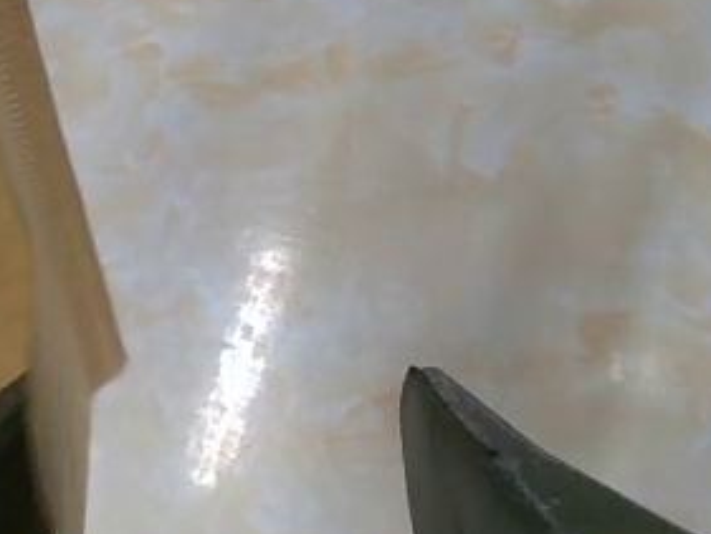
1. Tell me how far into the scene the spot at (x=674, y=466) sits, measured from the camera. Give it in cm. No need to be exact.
Maybe 23 cm.
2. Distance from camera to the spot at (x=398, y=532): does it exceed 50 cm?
No.
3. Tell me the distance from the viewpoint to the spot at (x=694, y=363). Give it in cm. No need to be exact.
It's roughly 23 cm from the lens.
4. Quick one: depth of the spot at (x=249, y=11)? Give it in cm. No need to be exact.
I'd estimate 29 cm.
